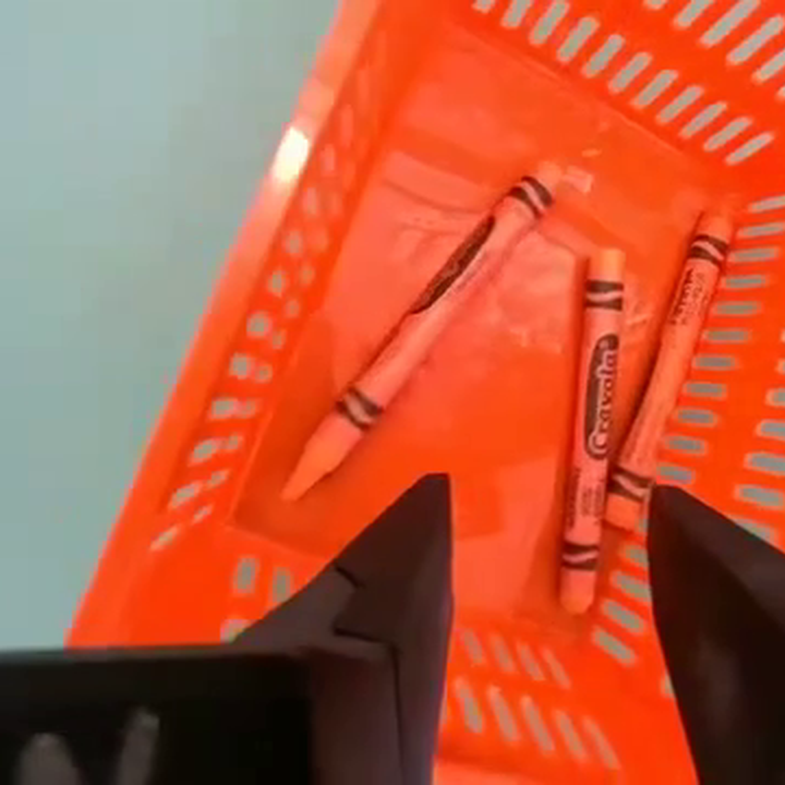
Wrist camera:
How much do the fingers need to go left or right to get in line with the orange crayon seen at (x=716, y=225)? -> right: 4.3 cm
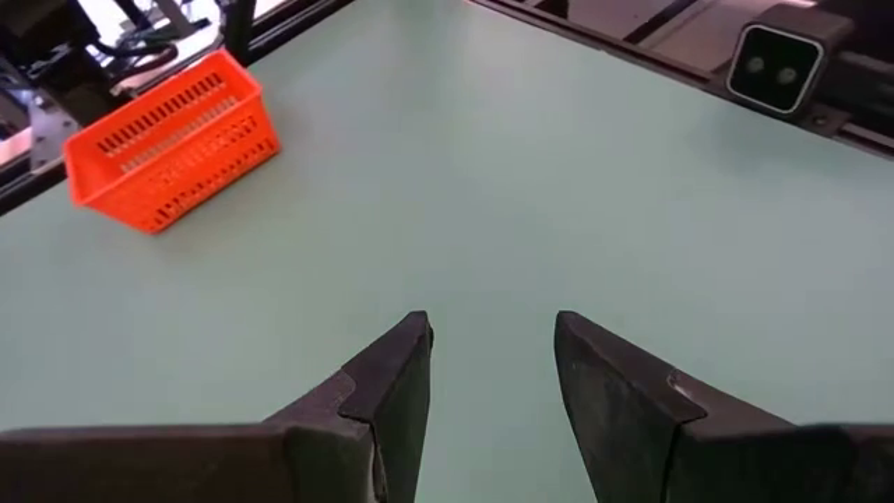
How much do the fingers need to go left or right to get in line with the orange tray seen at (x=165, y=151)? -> left: 20.9 cm
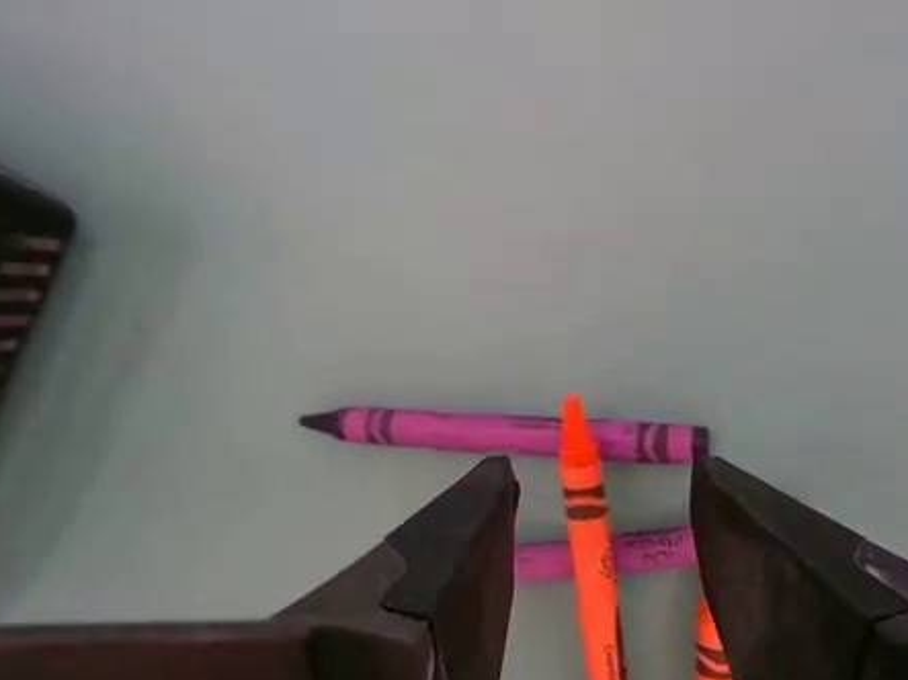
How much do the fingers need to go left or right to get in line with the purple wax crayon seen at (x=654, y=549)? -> right: 1.4 cm
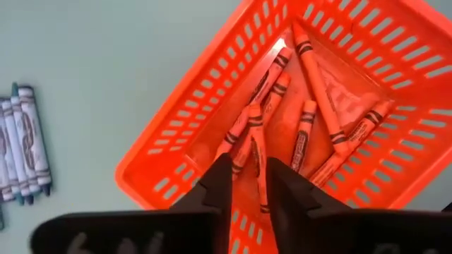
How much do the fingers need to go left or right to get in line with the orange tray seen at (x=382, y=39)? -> right: 6.8 cm
